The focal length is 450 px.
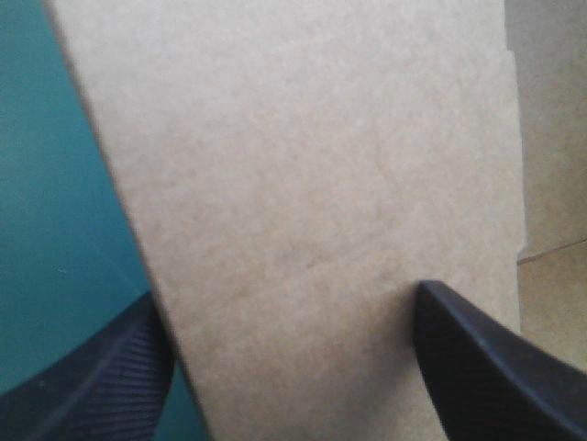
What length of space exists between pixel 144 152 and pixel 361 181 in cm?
5.0

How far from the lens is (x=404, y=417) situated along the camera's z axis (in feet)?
0.419

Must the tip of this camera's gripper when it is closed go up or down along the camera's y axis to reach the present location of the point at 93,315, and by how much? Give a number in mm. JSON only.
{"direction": "down", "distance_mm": 48}

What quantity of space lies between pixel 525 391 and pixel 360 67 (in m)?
0.070

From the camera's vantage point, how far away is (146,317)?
100mm

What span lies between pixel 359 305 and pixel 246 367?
0.031 metres

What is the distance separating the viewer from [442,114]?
11.8 cm

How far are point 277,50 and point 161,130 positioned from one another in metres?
0.028

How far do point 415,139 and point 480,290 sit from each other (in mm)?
55

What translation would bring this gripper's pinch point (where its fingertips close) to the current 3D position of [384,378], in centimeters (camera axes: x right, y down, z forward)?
(2.3, 1.6, 0.1)

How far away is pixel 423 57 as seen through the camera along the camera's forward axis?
0.112m

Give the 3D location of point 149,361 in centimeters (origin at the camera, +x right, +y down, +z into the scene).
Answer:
(-3.1, 3.6, 10.1)

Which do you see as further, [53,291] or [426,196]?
[53,291]

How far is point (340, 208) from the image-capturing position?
0.341ft

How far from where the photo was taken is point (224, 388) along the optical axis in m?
0.097

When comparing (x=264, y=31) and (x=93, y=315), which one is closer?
(x=264, y=31)

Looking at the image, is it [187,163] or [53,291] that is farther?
[53,291]

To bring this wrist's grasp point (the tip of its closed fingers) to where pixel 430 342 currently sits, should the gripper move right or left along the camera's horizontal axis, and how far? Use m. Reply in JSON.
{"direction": "right", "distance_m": 0.032}

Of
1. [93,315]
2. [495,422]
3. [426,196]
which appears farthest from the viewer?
[93,315]

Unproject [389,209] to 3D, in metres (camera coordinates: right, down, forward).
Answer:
(0.024, 0.003, 0.112)

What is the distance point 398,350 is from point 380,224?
3.6 cm

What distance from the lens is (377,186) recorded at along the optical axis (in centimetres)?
10.9

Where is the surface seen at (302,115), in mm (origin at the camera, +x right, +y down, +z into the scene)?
(3, -17, 96)

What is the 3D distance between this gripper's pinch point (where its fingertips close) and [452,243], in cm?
4.8

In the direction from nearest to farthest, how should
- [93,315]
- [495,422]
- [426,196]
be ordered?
[495,422] < [426,196] < [93,315]

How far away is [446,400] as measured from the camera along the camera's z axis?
0.331ft

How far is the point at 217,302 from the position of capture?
9.3 centimetres
